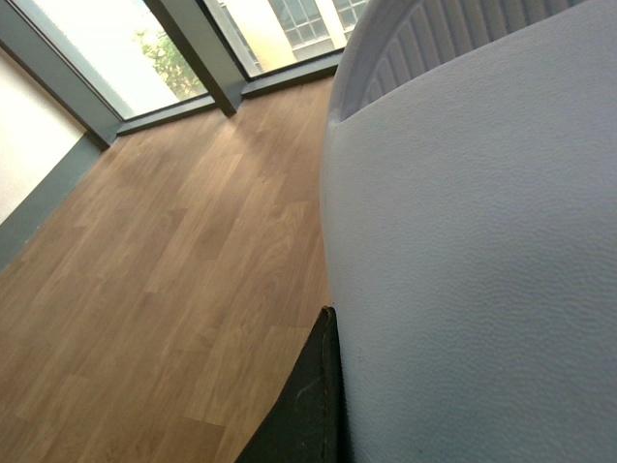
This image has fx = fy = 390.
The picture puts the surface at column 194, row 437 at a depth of 73.0 cm.
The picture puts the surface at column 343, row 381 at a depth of 7.4 cm.
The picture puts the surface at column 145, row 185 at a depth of 155.5 cm.
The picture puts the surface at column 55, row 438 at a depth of 90.8 cm.
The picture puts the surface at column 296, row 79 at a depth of 143.0 cm.
